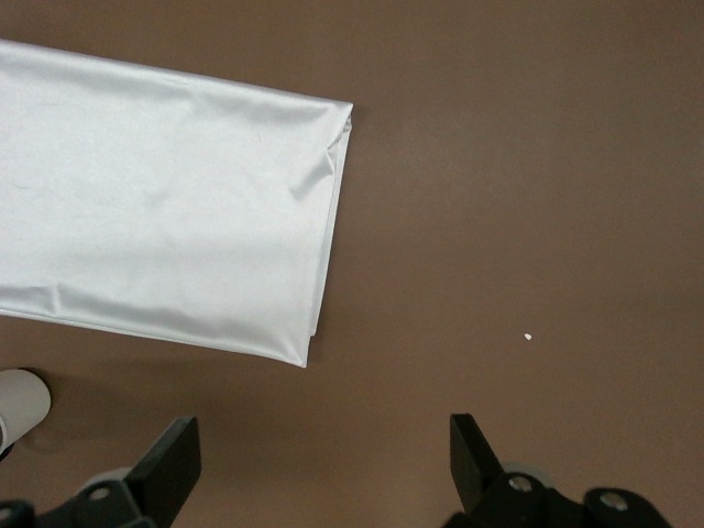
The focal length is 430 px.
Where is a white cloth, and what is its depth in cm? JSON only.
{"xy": [169, 197], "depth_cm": 55.4}
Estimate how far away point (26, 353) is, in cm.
58.5
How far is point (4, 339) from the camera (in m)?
0.582
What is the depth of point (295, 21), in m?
0.526
